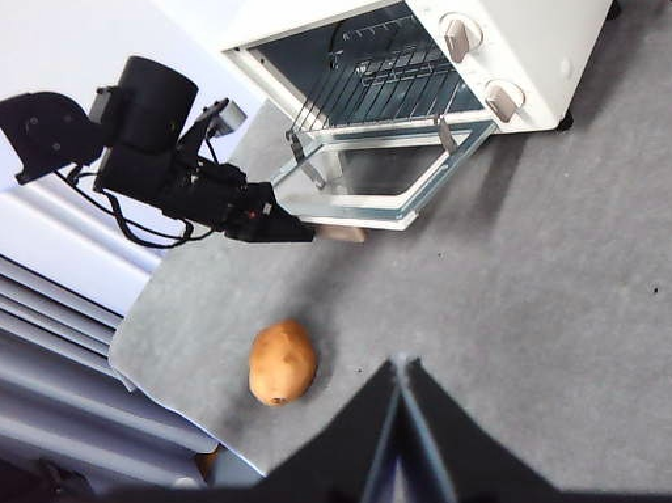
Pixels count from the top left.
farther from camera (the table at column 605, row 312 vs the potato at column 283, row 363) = The potato
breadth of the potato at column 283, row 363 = 6.7cm
